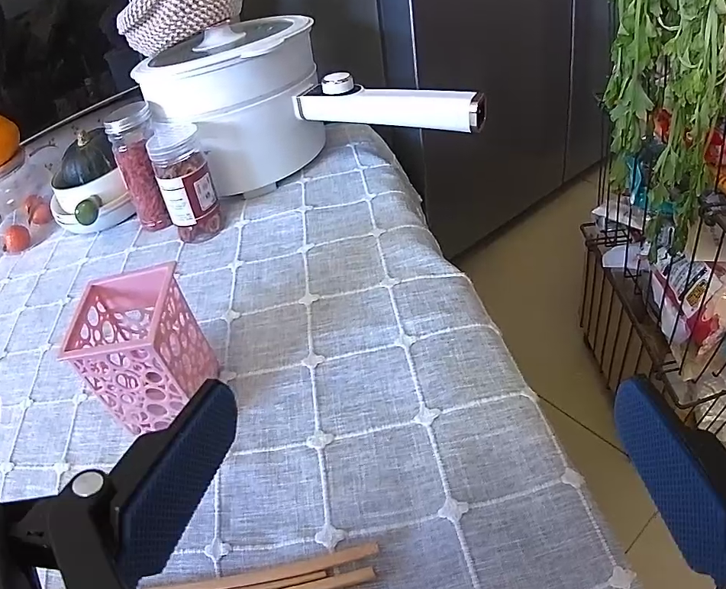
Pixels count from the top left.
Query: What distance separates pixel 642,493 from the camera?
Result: The camera is 20.0 inches from pixel 642,493.
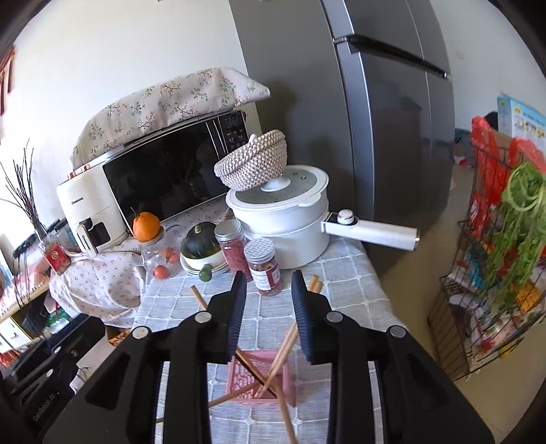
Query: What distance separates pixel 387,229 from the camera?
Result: The camera is 14.8 inches from pixel 387,229.
